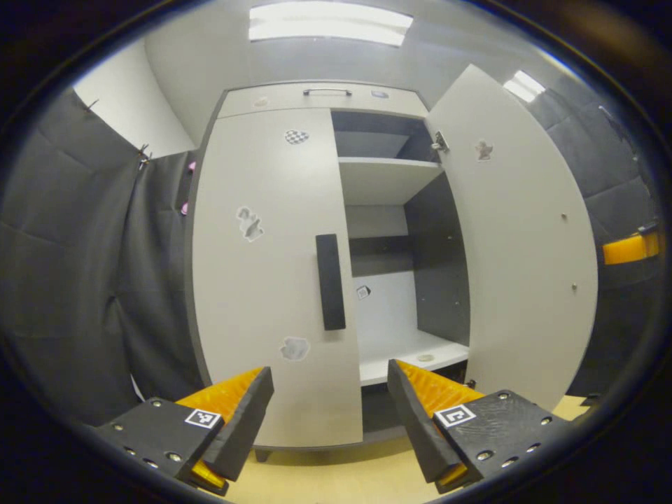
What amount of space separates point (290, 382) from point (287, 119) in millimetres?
564

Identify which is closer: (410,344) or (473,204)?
(473,204)

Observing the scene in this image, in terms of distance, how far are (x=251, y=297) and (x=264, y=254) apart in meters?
0.08

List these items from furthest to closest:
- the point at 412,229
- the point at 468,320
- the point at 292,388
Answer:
the point at 412,229 > the point at 468,320 > the point at 292,388

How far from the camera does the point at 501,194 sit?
290 millimetres

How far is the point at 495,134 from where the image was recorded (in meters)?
0.26

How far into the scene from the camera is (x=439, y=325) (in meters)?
0.51

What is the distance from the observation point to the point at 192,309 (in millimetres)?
301

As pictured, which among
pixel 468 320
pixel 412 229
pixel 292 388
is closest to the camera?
pixel 292 388

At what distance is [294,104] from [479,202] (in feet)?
1.49

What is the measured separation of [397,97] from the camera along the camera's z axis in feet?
1.38

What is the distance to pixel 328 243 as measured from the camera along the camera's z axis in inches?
12.03

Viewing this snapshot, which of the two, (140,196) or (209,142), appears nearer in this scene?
(209,142)

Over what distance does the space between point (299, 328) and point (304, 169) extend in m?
0.30

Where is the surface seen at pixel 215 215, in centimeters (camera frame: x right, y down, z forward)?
(-19.8, -6.9, 33.0)

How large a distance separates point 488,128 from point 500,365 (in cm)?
49.0

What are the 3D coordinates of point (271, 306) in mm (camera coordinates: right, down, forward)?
(-97, 92, 317)

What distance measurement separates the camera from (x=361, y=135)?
51.7 cm

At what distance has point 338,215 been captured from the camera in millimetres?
352

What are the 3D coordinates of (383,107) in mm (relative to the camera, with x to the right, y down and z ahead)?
(115, -380, 410)

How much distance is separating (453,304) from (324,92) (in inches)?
25.73

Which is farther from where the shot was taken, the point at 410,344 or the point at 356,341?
the point at 410,344

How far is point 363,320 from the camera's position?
617 mm
